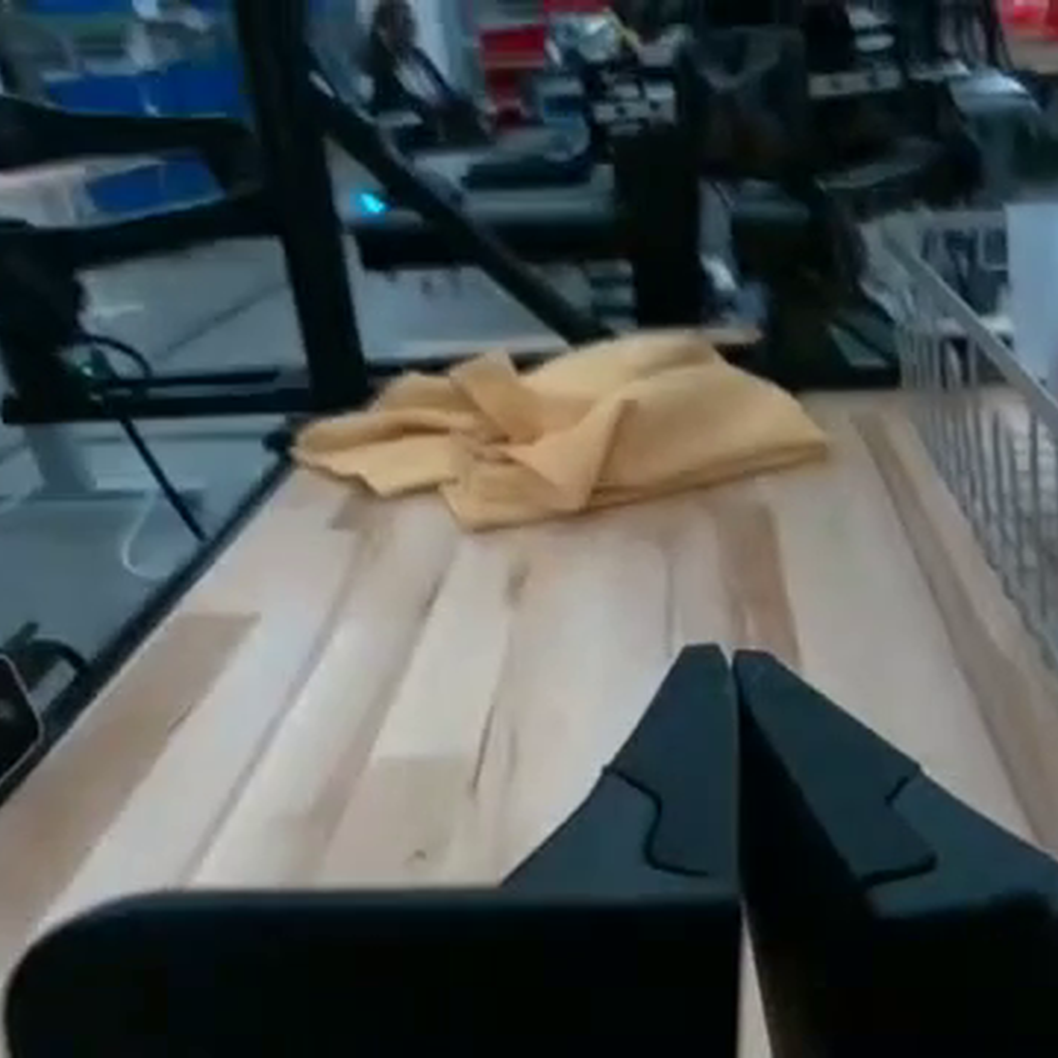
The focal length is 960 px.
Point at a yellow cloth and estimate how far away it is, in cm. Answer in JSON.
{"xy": [633, 421], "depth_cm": 57.2}
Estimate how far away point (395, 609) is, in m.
0.489
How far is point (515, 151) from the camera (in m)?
1.244
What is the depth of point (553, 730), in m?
0.399
